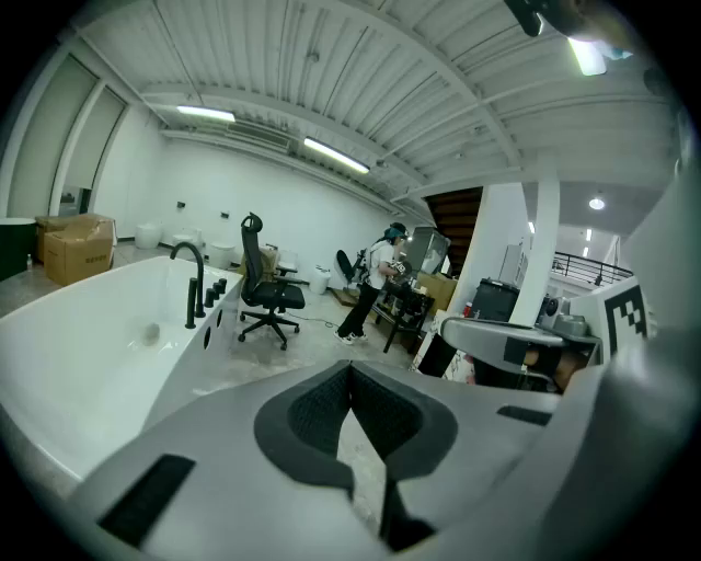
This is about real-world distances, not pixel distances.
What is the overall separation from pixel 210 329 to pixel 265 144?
343.6cm

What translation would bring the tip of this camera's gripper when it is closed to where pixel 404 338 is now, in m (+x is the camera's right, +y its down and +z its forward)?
(0.829, 0.825, 2.266)

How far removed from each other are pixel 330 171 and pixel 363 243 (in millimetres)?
1922

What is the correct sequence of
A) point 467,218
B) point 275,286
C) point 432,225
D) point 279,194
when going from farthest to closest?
point 432,225, point 279,194, point 467,218, point 275,286

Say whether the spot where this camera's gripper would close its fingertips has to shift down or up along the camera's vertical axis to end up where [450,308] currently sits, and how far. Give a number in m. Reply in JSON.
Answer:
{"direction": "down", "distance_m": 0.315}

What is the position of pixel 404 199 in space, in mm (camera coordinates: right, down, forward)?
(1281, -1886, 3528)

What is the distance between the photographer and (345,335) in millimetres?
1954

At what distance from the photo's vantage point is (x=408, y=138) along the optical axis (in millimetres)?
1853

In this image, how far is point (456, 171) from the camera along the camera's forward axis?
2044 millimetres

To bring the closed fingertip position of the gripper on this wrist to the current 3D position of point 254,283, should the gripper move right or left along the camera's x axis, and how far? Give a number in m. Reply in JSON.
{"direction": "left", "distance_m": 0.795}

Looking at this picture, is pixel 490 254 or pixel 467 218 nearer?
pixel 490 254

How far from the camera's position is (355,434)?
812 mm

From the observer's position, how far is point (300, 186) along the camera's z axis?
3.335 m

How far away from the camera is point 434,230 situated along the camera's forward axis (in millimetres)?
2653

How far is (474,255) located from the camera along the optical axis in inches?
73.29

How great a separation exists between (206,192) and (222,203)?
1.541 feet

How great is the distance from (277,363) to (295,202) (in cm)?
330.8

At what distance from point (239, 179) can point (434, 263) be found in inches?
169.25

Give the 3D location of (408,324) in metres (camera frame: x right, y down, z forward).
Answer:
(0.820, 0.626, 2.215)

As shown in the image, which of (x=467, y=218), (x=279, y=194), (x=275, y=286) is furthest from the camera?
(x=279, y=194)

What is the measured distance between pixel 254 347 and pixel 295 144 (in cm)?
370.0

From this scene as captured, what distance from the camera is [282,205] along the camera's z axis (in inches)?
129.49

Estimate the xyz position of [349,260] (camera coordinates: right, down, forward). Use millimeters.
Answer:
(4, -517, 4149)

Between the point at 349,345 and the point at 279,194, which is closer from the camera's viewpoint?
the point at 349,345

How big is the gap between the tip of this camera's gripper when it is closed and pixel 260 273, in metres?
1.558

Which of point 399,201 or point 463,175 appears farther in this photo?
point 399,201

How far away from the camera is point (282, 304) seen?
1354 millimetres
